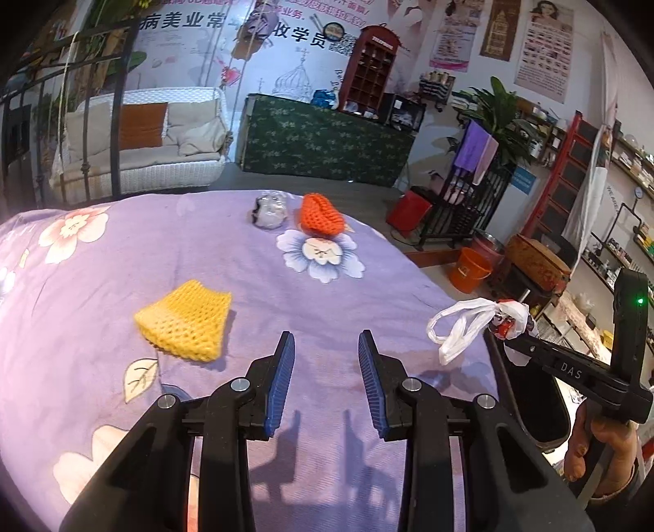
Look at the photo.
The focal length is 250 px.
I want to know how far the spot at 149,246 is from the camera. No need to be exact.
around 29 centimeters
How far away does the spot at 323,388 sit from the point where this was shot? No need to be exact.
around 22 centimeters
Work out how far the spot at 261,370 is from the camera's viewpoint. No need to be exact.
around 8 centimeters
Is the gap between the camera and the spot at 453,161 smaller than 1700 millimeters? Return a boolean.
true
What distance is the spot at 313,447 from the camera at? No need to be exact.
around 17 centimeters
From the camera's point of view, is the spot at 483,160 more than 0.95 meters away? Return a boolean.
true
